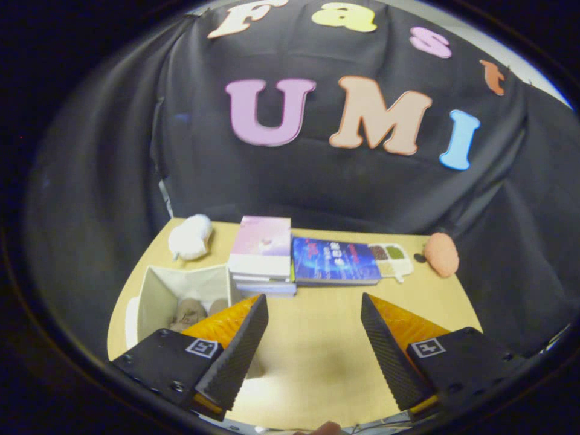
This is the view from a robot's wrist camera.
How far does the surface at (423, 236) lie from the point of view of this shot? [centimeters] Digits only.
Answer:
74.8
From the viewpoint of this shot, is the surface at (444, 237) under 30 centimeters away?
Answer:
No.
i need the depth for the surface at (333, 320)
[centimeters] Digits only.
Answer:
41.8
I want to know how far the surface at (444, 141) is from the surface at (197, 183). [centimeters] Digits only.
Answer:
106.3
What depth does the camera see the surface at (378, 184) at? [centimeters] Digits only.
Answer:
72.3
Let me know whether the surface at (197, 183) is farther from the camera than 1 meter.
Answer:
No.
